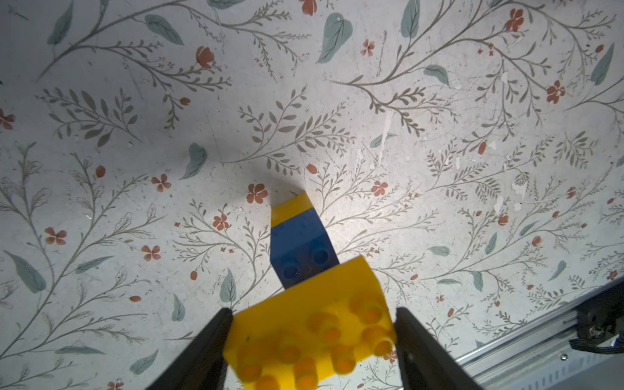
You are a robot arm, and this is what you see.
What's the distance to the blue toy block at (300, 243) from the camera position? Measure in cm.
11 cm, roughly.
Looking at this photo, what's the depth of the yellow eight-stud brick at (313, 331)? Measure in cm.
Maybe 8 cm.
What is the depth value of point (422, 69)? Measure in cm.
I'd estimate 17 cm.
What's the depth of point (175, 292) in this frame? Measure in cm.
Close to 18 cm.
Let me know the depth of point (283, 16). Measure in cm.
Somewhere near 15 cm.
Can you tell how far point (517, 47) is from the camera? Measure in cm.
About 18 cm from the camera.
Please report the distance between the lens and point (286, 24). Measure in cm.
It's about 15 cm away.
